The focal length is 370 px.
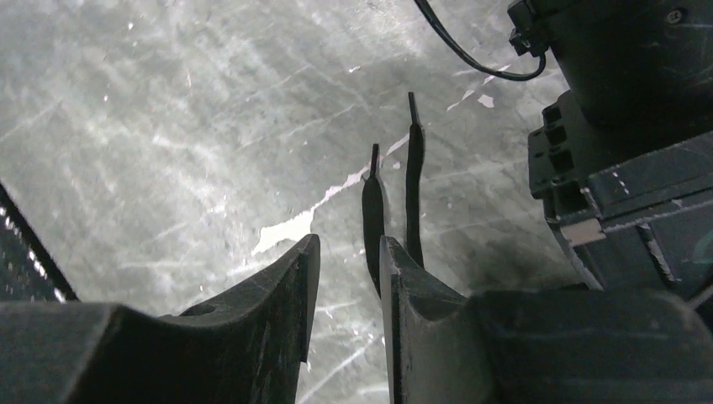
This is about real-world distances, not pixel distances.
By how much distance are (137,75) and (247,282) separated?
17.7 centimetres

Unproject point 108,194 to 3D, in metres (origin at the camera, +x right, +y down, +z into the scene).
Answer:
(-0.148, -0.004, 0.210)

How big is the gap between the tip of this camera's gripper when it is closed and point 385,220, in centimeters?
5.5

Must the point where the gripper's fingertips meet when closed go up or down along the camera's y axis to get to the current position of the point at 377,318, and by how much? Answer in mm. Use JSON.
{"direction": "down", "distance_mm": 46}

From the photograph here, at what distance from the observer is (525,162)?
0.20 metres

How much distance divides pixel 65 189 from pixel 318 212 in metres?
0.15

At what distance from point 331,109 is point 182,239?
0.11m

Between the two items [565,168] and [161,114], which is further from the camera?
[161,114]

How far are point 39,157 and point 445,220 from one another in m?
0.24

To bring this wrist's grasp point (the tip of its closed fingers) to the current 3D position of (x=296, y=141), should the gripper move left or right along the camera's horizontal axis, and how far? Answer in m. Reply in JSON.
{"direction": "left", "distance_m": 0.032}

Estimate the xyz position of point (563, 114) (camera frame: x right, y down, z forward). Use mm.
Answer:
(75, -32, 135)

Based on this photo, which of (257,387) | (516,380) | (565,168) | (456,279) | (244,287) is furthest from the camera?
(456,279)

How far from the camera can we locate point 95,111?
211mm

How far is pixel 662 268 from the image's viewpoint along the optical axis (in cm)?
12.4

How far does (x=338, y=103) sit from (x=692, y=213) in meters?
0.16

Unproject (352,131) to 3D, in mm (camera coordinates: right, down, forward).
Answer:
(-6, -38, 203)

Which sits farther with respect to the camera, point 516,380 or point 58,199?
point 58,199

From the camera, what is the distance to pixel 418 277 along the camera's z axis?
100mm

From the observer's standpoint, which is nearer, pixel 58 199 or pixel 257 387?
pixel 257 387

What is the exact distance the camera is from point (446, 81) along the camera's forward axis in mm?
200

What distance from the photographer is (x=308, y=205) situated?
203 millimetres

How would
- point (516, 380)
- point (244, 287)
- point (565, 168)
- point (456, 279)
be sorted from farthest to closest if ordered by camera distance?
point (456, 279) → point (565, 168) → point (244, 287) → point (516, 380)

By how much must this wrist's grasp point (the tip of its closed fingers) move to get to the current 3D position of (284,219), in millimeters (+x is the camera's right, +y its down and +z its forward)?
(-38, -8, 55)

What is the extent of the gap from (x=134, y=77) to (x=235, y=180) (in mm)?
85

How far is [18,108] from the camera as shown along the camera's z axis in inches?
8.43

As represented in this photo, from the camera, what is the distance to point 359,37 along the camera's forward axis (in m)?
0.20

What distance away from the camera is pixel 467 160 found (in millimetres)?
199
